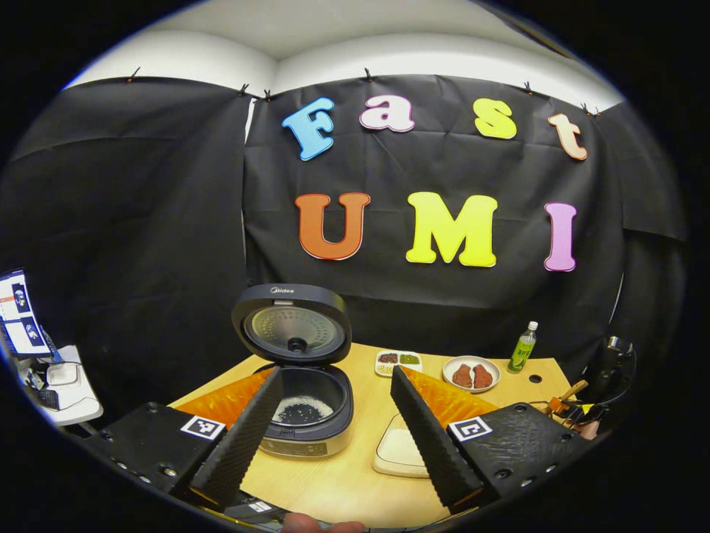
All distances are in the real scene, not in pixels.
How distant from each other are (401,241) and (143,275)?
0.976 metres

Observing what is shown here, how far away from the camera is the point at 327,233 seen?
0.920 m

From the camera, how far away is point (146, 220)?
58.5 centimetres

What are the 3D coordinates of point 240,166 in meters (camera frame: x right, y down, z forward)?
(-0.517, -0.524, 0.899)

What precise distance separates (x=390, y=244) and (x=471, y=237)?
0.301 metres

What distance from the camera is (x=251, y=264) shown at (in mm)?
1016

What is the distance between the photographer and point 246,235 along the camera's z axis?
39.15 inches

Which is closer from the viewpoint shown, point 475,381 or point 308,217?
point 475,381

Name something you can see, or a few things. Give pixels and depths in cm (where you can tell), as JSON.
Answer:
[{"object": "rice cooker", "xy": [303, 410], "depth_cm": 42.3}, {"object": "white rice container", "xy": [398, 450]}]

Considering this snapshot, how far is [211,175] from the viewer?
0.784 meters

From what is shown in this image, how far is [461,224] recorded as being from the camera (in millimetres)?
767

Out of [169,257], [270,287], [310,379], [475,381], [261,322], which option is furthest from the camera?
[169,257]

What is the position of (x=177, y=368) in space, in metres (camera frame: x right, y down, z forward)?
(-0.745, 0.488, 0.695)

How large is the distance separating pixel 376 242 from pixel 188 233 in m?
0.742

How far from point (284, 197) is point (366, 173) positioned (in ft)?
1.209

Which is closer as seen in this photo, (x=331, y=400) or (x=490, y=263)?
(x=331, y=400)

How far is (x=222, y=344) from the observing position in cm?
89.9

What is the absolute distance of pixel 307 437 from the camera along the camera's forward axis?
10.85 inches
